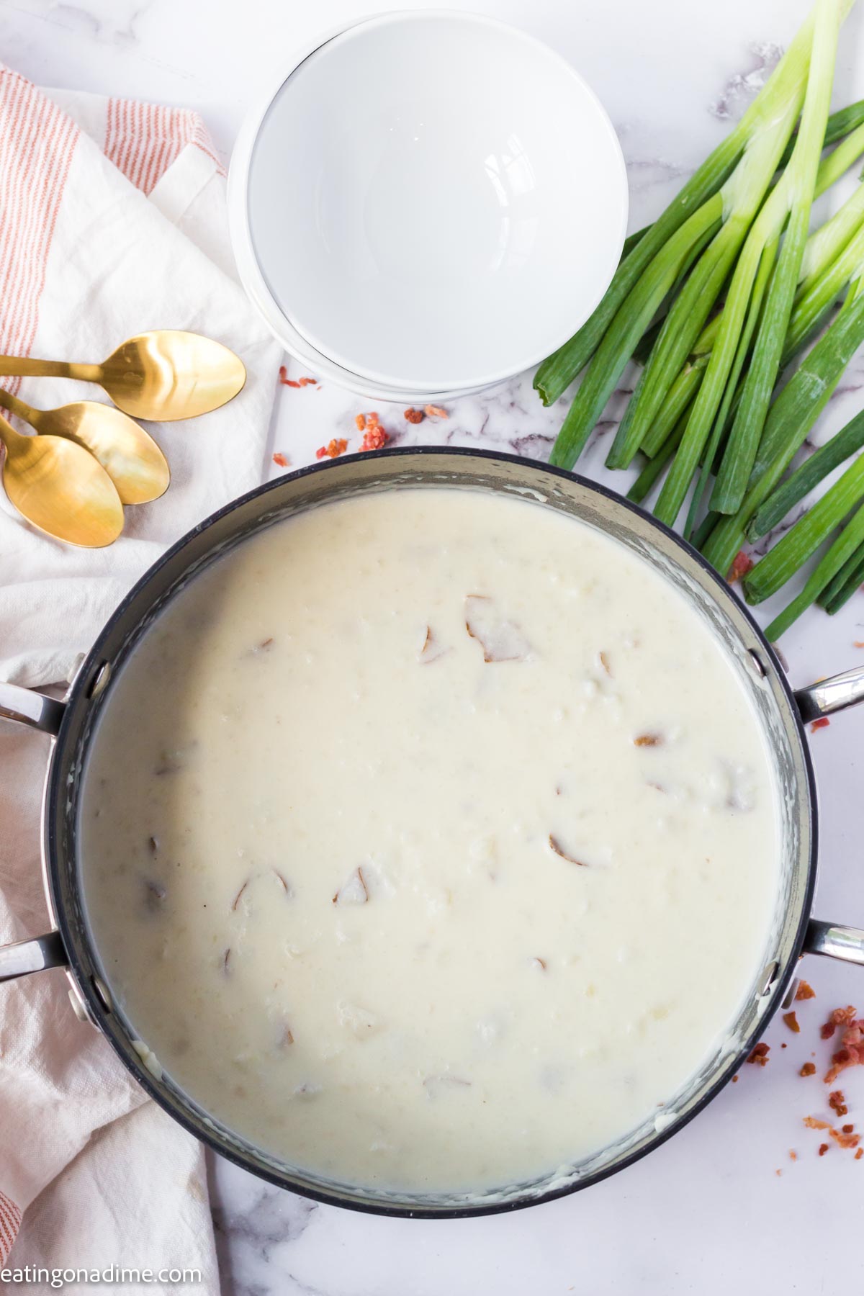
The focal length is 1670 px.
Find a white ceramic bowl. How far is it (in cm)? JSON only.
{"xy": [429, 205], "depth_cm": 67.4}
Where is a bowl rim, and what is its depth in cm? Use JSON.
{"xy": [251, 257], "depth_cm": 64.1}
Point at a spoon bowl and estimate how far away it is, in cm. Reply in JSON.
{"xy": [171, 375], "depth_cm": 65.4}
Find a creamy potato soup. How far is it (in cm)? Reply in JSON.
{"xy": [428, 842], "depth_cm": 62.1}
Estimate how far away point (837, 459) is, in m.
0.655
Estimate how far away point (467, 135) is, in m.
0.673
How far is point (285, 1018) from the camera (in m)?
0.624
